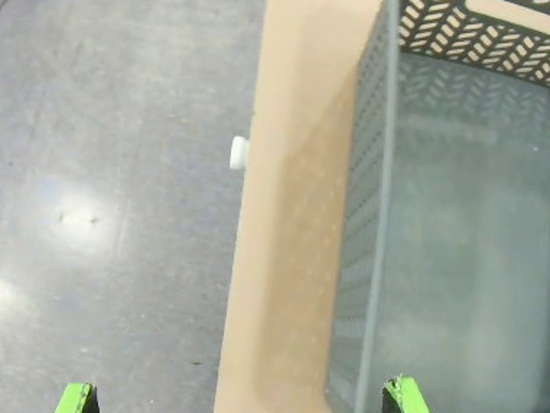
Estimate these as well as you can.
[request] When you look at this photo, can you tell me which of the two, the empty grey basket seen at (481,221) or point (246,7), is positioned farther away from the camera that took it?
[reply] point (246,7)
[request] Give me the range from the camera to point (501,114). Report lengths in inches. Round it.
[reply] 16 inches
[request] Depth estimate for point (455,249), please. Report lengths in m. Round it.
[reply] 0.38 meters
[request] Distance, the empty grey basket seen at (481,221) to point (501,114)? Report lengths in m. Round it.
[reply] 0.09 meters
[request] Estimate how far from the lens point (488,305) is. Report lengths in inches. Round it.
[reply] 15 inches
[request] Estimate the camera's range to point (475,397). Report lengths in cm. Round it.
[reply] 36 centimeters
